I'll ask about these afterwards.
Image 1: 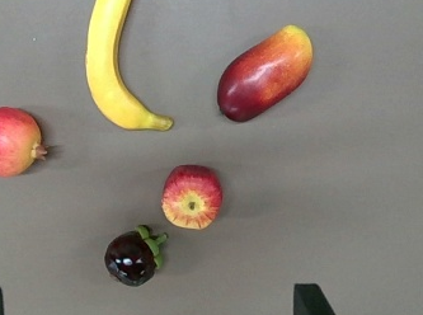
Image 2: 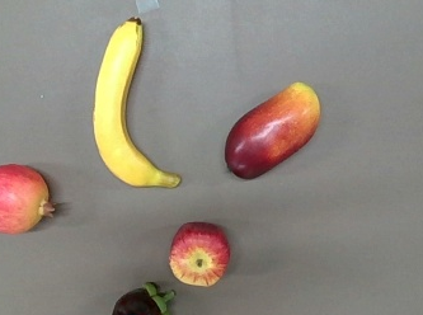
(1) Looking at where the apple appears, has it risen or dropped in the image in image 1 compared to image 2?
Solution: risen
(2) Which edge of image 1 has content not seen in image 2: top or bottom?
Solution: bottom
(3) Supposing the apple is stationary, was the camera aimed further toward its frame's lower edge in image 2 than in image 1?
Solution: no
